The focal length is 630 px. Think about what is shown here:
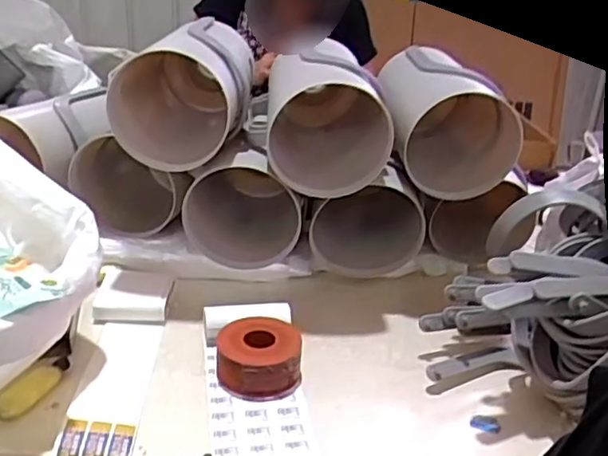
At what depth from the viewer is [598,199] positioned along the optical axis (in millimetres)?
778

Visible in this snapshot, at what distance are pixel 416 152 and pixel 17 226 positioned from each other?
570 millimetres

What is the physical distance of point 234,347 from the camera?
0.727 meters

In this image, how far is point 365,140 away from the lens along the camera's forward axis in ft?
2.911

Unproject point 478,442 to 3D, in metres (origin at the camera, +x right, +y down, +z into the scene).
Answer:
(0.185, 0.228, 0.672)

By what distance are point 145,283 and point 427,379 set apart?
15.98 inches

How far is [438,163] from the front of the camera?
0.943 m

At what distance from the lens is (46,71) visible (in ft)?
5.467

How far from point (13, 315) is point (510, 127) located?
64.7 centimetres

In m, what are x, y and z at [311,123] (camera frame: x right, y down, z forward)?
(0.012, -0.168, 1.020)

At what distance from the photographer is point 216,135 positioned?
1.013 meters

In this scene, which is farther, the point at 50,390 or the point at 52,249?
the point at 52,249

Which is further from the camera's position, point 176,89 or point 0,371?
point 176,89

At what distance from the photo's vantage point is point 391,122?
2.670 ft

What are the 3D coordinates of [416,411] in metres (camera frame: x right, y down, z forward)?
(0.125, 0.206, 0.706)

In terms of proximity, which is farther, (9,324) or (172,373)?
(172,373)

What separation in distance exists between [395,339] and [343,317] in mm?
123

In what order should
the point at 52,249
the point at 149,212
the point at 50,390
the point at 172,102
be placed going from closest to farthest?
the point at 50,390 < the point at 52,249 < the point at 172,102 < the point at 149,212

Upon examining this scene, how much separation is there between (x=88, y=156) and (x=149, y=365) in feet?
1.166

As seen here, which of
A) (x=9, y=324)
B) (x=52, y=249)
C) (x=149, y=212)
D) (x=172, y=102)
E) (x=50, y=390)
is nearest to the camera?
(x=9, y=324)

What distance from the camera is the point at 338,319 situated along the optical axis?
0.933 m

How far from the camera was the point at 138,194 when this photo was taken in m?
1.106

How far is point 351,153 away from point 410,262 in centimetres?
19.1
